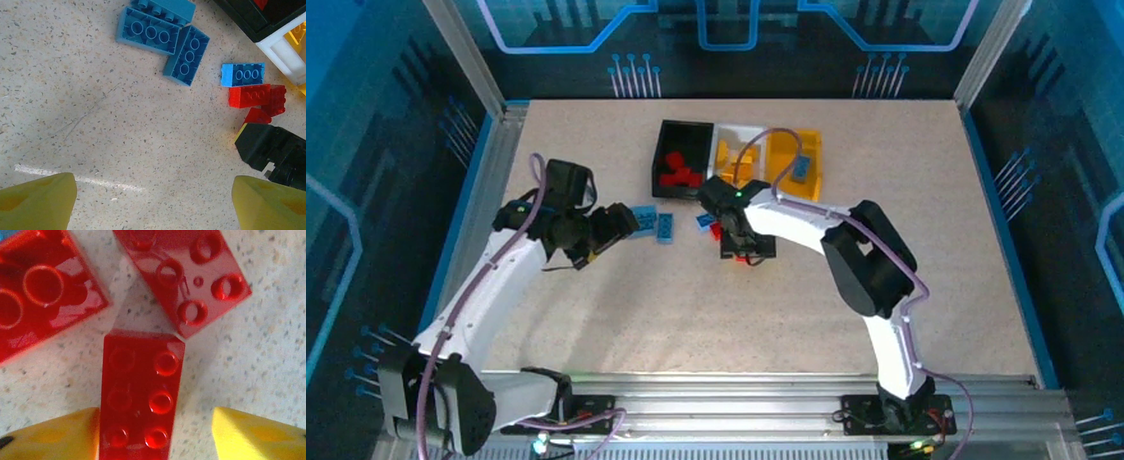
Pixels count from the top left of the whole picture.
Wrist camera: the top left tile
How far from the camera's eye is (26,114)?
0.192 meters

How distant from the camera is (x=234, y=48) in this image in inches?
11.31

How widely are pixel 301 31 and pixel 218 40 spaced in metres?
0.118

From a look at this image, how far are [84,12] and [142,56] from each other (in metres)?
0.075

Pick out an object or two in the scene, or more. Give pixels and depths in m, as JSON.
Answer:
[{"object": "tabletop", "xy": [90, 143], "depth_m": 0.226}]

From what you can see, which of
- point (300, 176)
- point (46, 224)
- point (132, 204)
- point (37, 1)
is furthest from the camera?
point (132, 204)

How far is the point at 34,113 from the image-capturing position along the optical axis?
195 millimetres

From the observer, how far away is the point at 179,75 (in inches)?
9.42

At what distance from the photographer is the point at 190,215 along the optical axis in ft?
1.050

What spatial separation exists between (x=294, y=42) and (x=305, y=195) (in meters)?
0.283

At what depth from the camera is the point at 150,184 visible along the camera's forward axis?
0.273m

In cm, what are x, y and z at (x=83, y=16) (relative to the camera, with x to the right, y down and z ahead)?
(-7.0, -10.0, 19.6)

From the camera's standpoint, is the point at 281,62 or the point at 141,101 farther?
the point at 281,62

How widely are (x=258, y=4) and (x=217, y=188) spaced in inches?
11.12

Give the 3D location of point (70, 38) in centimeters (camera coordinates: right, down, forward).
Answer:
(-8.2, -7.7, 19.5)

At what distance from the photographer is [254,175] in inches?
14.63

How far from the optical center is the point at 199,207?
1.067ft

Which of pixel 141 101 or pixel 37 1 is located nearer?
pixel 37 1
